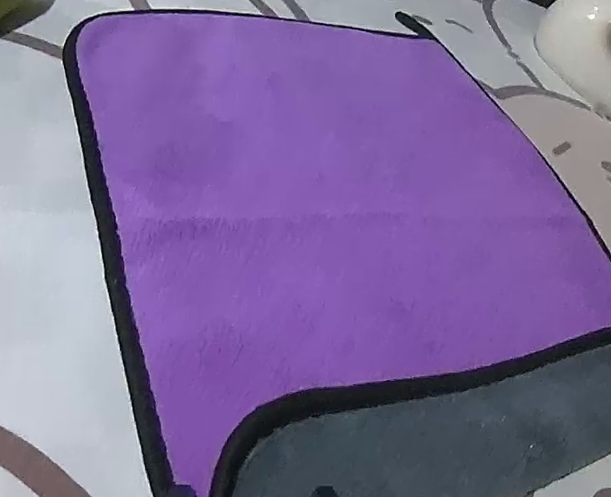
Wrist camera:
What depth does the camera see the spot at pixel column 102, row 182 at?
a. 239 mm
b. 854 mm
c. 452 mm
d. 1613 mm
a. 239 mm
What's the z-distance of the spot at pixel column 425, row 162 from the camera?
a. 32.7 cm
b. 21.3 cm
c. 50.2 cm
a. 32.7 cm
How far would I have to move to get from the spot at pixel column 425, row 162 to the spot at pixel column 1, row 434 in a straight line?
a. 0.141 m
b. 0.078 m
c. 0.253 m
c. 0.253 m
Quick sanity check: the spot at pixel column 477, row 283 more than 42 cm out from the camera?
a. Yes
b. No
b. No
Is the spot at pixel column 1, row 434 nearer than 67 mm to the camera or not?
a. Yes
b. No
b. No
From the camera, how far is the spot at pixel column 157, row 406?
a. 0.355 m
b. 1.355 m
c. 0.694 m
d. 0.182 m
d. 0.182 m
